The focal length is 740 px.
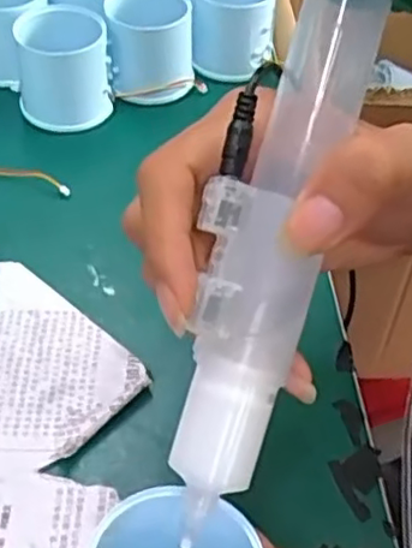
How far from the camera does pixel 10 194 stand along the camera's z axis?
0.392 meters

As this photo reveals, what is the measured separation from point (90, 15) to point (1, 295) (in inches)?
7.05

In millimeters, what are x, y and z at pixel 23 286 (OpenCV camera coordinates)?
(-85, 6, 348)

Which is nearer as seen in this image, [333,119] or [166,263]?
[166,263]

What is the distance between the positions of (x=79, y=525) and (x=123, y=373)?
0.066m

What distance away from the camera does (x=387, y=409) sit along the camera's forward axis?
28.95 inches

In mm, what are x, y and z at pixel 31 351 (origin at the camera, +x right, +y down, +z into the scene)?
(-75, 33, 323)

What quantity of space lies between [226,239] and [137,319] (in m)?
0.133

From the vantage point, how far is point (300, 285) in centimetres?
21.3

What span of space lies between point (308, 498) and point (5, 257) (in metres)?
0.180

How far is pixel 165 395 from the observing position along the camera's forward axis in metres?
0.308

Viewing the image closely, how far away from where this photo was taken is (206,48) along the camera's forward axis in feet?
1.524

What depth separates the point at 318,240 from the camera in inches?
8.01

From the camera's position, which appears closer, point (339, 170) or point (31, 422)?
point (339, 170)

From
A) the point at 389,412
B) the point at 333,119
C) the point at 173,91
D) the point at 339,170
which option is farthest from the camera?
the point at 389,412

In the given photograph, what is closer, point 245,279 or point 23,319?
point 245,279

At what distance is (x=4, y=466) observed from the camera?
11.29 inches

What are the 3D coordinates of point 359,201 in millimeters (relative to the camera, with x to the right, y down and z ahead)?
(41, -19, 197)

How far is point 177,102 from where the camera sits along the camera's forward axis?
456 mm

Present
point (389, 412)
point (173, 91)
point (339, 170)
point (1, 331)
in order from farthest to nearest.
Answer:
point (389, 412), point (173, 91), point (1, 331), point (339, 170)

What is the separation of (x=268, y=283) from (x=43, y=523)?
0.131 m

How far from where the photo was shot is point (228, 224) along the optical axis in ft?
0.696

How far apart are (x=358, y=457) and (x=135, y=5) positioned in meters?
0.289
